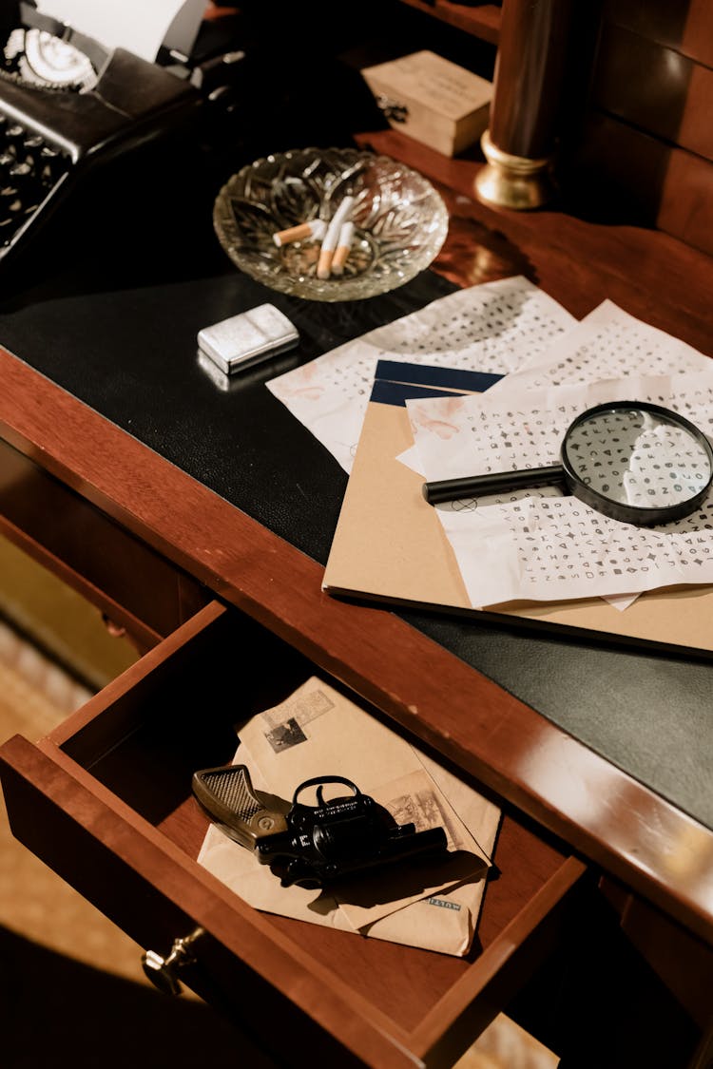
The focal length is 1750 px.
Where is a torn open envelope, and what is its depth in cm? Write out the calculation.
Pixel: (393, 786)
Edge pixels: (249, 721), (475, 925)
Apparent size = sqrt((475 - 249)^2 + (925 - 721)^2) = 304 px
True size ≈ 18.4 cm
Distance from the camera = focal length * true size / apparent size = 1750 * 18.4 / 304 = 105.9 cm
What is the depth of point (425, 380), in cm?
114.1
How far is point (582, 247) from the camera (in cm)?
125.1
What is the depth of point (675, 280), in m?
1.23
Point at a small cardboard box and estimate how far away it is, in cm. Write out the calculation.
Pixel: (432, 100)
Edge pixels: (363, 68), (487, 125)
Apparent size = sqrt((487 - 363)^2 + (125 - 68)^2) = 136 px
True size ≈ 10.3 cm
Distance from the camera = focal length * true size / apparent size = 1750 * 10.3 / 136 = 132.5 cm
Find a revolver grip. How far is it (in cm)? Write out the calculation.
Pixel: (237, 804)
Edge pixels: (200, 771), (274, 834)
Apparent size = sqrt((274 - 200)^2 + (834 - 771)^2) = 97 px
True size ≈ 5.8 cm
Distance from the camera = focal length * true size / apparent size = 1750 * 5.8 / 97 = 104.6 cm
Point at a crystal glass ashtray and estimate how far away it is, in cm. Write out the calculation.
Pixel: (316, 198)
Edge pixels: (213, 217), (446, 225)
Apparent size = sqrt((446 - 213)^2 + (225 - 217)^2) = 233 px
True size ≈ 16.9 cm
Distance from the camera = focal length * true size / apparent size = 1750 * 16.9 / 233 = 126.9 cm
